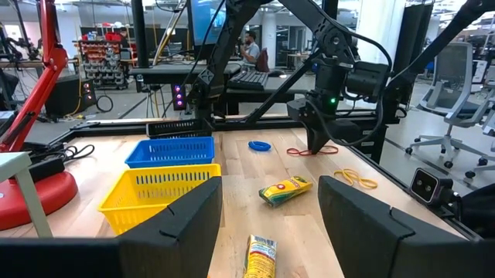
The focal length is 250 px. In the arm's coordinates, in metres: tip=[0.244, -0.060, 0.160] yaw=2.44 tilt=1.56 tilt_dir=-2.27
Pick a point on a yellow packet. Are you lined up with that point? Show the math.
Yellow packet: pixel (261, 246)
Where the gripper would land, going straight down: below the image
Offset right in the image ~ 0.003 m
Offset up in the image ~ 0.132 m
Image right, in the arm's axes = (cos(yaw), sin(yaw)) = (cos(2.44), sin(2.44)) = (-0.764, 0.645)
Image up, in the arm's axes = (-sin(yaw), cos(yaw)) = (-0.645, -0.764)
Move = offset right * image right + offset up * image up = 0.003 * (-0.764, 0.645) + 0.132 * (-0.645, -0.764) = (-0.087, -0.099) m
Target = tip + move = (0.244, -0.060) + (-0.087, -0.099) = (0.157, -0.159) m
Length of the move = sqrt((-0.087)**2 + (-0.099)**2) = 0.132 m
Lined up (within 0.02 m)? 0.132 >= 0.02, so no
